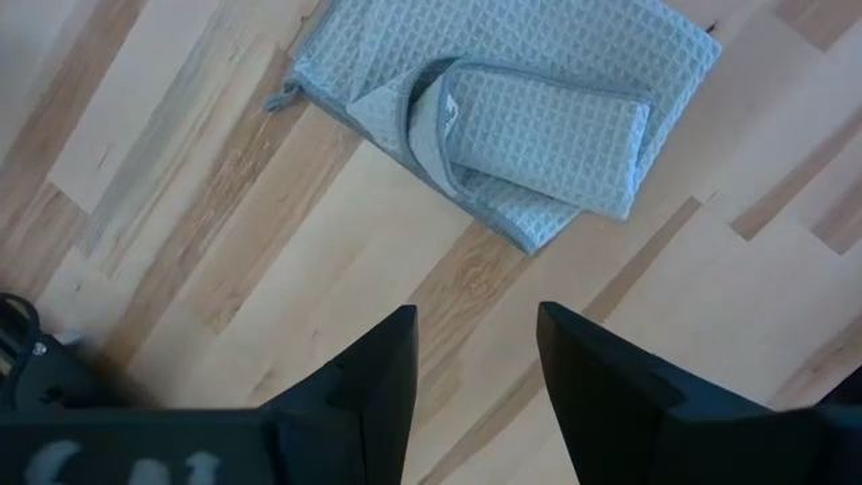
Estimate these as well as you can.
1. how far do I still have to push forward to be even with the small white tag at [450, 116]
18.1 centimetres from the fingertips.
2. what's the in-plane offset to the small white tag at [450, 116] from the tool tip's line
0.1 centimetres left and 3.9 centimetres up.
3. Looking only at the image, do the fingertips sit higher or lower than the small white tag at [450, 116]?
In the image, the fingertips appear lower than the small white tag at [450, 116].
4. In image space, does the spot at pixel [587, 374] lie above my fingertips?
No.
